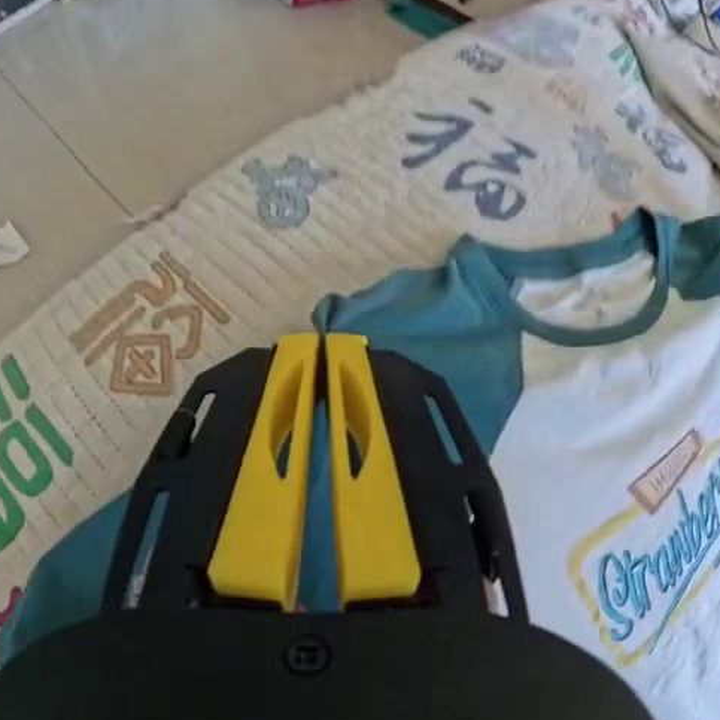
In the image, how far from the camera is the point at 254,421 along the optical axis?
3.54 inches

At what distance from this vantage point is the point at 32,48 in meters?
0.82

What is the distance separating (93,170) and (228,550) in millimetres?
1029

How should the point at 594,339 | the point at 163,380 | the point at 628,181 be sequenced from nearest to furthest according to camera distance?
the point at 163,380
the point at 594,339
the point at 628,181

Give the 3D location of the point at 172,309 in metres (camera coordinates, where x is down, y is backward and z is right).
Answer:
(-0.030, -0.239, -0.115)

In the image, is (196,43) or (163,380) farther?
(196,43)

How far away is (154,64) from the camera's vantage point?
880 millimetres

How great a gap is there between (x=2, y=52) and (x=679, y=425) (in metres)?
1.83

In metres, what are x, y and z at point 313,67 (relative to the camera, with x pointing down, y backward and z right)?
(-0.803, -0.974, -0.114)

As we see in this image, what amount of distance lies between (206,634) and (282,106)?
111.1 centimetres

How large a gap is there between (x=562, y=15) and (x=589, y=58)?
117mm

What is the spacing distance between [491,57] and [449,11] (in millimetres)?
966

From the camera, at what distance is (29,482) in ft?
0.62

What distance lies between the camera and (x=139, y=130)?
2.692ft

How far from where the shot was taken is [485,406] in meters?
0.24

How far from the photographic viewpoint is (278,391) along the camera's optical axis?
9.9 centimetres

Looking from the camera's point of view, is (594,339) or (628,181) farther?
(628,181)

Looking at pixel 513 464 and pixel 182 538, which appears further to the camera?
pixel 513 464

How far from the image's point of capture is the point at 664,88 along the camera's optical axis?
43.5cm

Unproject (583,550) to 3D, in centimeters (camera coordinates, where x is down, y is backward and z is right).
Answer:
(12.7, -24.3, 14.9)

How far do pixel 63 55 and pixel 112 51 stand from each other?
6.80 inches

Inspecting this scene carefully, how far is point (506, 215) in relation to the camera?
30.7cm

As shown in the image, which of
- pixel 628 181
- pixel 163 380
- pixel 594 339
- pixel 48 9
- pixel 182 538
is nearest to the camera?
pixel 182 538
